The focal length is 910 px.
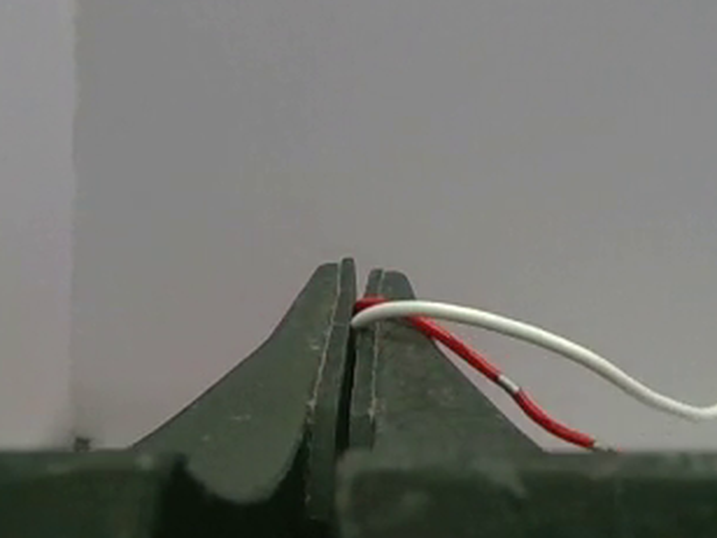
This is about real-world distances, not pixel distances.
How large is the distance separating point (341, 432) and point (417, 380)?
0.045ft

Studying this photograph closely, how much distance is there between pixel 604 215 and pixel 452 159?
0.370ft

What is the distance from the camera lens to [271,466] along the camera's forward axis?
74mm

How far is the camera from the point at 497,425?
0.279 ft

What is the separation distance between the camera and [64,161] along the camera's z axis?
65.7 cm

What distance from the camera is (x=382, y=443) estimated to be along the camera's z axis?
0.080 metres

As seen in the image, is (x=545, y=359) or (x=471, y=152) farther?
(x=545, y=359)

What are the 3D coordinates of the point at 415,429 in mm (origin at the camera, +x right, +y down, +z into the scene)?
(5, 14, 83)

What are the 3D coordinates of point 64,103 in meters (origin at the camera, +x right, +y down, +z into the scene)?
(-0.204, -0.115, 0.633)

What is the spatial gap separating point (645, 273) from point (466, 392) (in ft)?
1.913

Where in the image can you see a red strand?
(541,415)

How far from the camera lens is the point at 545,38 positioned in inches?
22.57

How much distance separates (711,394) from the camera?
0.683 m

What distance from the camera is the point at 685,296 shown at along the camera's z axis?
25.48 inches

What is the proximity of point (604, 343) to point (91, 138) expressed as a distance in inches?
15.90

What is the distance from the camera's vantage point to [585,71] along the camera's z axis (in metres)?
0.579

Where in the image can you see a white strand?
(701, 411)

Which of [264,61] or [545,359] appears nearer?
[264,61]

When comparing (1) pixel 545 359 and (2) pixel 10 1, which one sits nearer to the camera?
(2) pixel 10 1
